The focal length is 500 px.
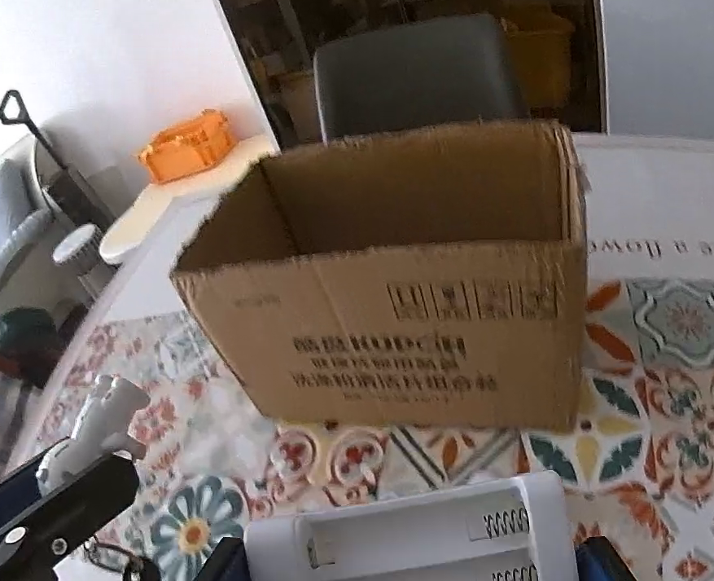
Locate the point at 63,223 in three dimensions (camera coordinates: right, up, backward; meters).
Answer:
(-1.237, 0.352, -1.868)

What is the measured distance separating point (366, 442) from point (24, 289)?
1964 mm

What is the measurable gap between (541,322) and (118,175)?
2104mm

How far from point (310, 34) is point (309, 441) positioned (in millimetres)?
1128

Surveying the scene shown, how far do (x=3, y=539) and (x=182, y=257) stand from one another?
0.734ft

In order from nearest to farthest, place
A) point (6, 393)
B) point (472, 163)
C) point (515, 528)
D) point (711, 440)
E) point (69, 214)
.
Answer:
point (515, 528), point (711, 440), point (472, 163), point (6, 393), point (69, 214)

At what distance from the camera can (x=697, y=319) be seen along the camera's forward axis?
333mm

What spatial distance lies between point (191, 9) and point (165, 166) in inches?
21.81

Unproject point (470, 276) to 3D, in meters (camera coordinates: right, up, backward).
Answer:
(0.052, 0.007, -0.229)

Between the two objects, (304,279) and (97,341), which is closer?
(304,279)

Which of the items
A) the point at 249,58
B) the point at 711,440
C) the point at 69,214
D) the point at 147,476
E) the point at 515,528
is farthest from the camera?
the point at 69,214

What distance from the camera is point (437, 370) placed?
28.2 cm

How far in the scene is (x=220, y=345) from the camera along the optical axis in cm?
32.2

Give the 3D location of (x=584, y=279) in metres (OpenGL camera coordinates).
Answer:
(0.105, 0.009, -0.218)

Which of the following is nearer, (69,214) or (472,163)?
(472,163)

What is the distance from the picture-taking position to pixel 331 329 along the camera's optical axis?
281mm

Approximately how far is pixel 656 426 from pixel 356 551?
0.878 feet

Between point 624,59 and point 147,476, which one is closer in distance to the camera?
point 147,476

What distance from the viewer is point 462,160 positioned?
34.3cm

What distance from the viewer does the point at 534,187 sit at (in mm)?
339

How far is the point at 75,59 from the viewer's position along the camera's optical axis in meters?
1.591

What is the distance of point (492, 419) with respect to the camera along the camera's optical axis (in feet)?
0.997

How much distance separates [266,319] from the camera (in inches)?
11.45
